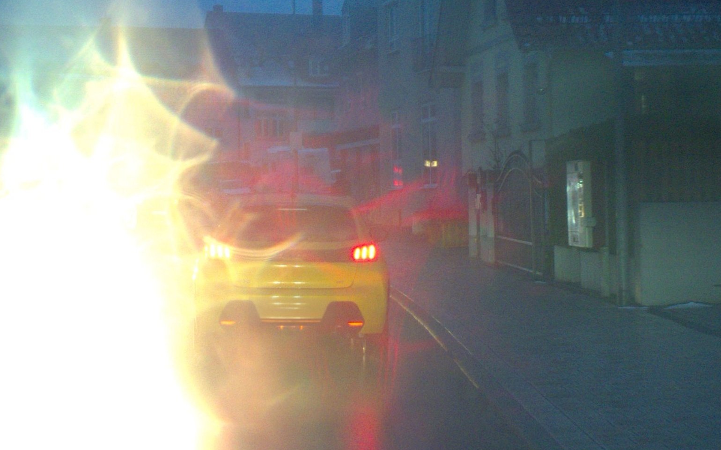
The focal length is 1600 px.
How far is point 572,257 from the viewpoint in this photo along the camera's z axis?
74.6 ft

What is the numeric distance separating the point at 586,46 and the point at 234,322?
17.6 m

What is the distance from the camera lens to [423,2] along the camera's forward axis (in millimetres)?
47608

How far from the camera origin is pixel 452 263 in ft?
91.7

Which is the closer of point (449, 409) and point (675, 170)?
point (449, 409)

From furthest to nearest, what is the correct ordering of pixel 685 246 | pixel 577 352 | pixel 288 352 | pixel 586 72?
1. pixel 586 72
2. pixel 685 246
3. pixel 577 352
4. pixel 288 352

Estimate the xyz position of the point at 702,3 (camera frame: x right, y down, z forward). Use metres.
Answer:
(6.50, -4.19, 30.56)

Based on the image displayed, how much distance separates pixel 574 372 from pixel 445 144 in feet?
110

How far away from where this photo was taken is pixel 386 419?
43.0 feet

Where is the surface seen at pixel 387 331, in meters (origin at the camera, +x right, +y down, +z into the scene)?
(0.22, 0.87, 13.18)

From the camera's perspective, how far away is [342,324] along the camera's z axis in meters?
13.1

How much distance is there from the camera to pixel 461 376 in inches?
518

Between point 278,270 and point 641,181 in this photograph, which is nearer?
point 278,270

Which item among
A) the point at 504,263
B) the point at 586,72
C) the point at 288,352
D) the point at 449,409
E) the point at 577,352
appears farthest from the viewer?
the point at 586,72

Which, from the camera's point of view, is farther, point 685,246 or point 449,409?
point 685,246

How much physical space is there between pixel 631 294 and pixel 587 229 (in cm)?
94

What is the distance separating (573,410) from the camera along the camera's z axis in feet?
34.7

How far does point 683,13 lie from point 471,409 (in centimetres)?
2085

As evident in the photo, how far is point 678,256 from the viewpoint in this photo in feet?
59.6

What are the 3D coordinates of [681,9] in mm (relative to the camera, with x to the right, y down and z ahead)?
(6073, -4060, 30388)

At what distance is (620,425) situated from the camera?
387 inches

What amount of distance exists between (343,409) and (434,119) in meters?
34.3

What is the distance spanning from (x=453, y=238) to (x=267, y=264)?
810 inches
